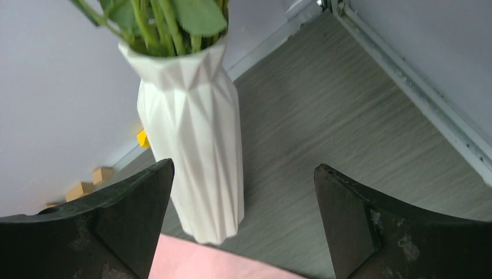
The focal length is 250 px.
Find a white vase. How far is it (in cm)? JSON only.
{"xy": [187, 104], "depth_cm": 16.3}
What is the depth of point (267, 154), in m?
0.345
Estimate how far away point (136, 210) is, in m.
0.103
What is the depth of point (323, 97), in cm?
33.0
